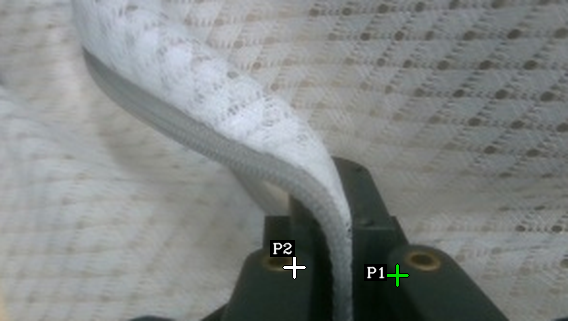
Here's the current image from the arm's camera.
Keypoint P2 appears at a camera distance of 6.8 centimetres.
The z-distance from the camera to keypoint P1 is 6.6 centimetres.
